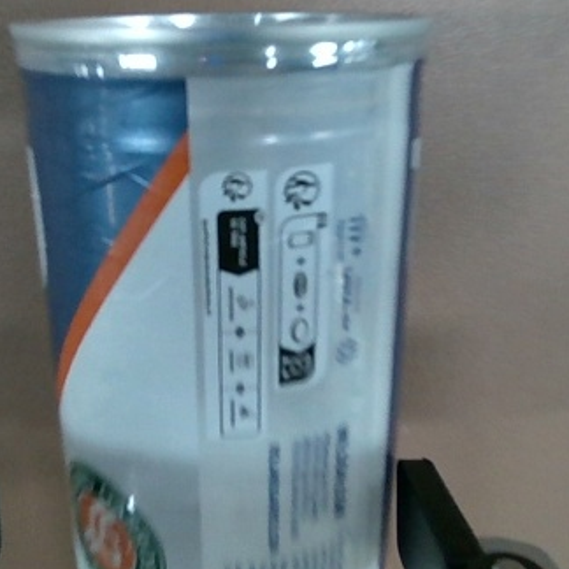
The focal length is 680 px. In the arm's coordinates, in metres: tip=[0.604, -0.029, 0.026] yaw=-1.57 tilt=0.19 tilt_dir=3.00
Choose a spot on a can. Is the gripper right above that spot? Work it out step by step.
Can: at (225, 160)
Spot straight below the gripper: (198, 473)
Offset right in the image ≈ 0.009 m
Offset up in the image ≈ 0.086 m
Image right, in the arm's axes = (cos(yaw), sin(yaw)) = (cos(-1.57), sin(-1.57)) = (0.001, -1.000)
Image up, in the arm's axes = (-sin(yaw), cos(yaw)) = (1.000, 0.001)
Move = offset right × image right + offset up × image up = 0.009 × (0.001, -1.000) + 0.086 × (1.000, 0.001) = (0.086, -0.009) m
New position = tip + move = (0.604, -0.029) + (0.086, -0.009) = (0.690, -0.038) m
Length of the move = √(0.086² + (-0.009)²) = 0.086 m
Lined up (within 0.02 m)? 0.086 ≥ 0.02, so no
